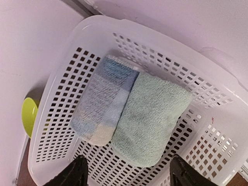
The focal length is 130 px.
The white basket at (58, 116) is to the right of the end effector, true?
no
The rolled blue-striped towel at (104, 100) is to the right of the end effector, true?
no
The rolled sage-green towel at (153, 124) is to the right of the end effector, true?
yes
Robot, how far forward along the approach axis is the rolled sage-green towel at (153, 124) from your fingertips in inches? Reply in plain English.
Ignoring sideways offset, the rolled sage-green towel at (153, 124) is ahead of the fingertips along the gripper's pointing direction by 2.6 in.
